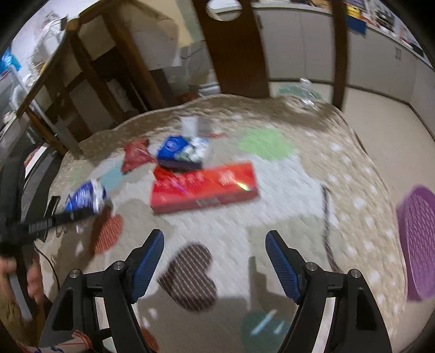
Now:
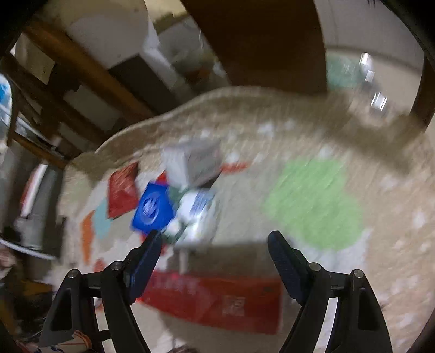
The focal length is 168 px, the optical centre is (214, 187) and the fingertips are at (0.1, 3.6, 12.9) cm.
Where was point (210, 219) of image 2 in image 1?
[208, 150]
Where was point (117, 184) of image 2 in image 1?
[135, 147]
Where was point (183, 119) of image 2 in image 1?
[188, 110]
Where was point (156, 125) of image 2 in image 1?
[170, 112]
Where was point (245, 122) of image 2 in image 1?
[225, 114]
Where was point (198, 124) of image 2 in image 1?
[198, 113]
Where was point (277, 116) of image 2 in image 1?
[242, 111]
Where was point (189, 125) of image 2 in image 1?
[192, 113]
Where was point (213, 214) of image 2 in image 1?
[209, 149]
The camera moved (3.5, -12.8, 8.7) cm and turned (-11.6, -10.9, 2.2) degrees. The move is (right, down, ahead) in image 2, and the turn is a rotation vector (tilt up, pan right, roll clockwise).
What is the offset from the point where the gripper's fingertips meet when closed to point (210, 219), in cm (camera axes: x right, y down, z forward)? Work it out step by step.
In image 1: (208, 150)
Lens distortion: small
With the camera's turn undone = (208, 150) rotated by (11.6, 10.9, -2.2) degrees = (239, 111)
Disparity in y = 111 - 219 = -108 px
Pixels from centre = 111 - 187 = -76 px
Depth = (focal length * move down - pixels from centre * move ahead) / disparity = (168 * (-12.8) - (-76) * 8.7) / (-108) = (-2150.4 - (-661.2)) / (-108) = -1489.2 / (-108) = 13.8 cm
Right of the camera = (x - centre x) * depth / focal length = (210 - 214) * 13.8 / 168 = -0.3 cm
Down from the camera = (y - centre y) * depth / focal length = (219 - 187) * 13.8 / 168 = 2.6 cm
Offset = (right, down, depth) - fingertips = (-0.3, 2.6, 13.8) - (0.1, 3.6, 12.9) = (-0.4, -1.0, 0.9) cm
Between the fingers? maybe
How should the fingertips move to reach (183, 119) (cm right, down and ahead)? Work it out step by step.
In image 1: (188, 110)
Lens distortion: too large to triangulate
Depth ~ 17.7 cm
Right of the camera ~ -3.5 cm
Down from the camera ~ -7.7 cm
Offset = (right, down, depth) - fingertips = (-3.5, -7.7, 17.7) - (0.1, 3.6, 12.9) = (-3.6, -11.3, 4.8) cm
Between the fingers? no
